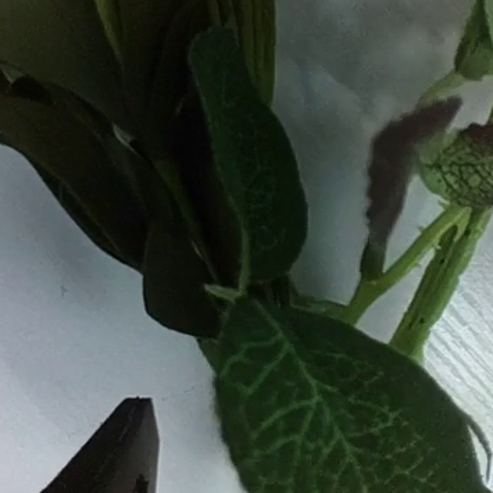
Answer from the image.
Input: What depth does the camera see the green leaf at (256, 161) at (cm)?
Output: About 7.1 cm.
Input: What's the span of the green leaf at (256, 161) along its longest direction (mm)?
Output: About 38 mm.
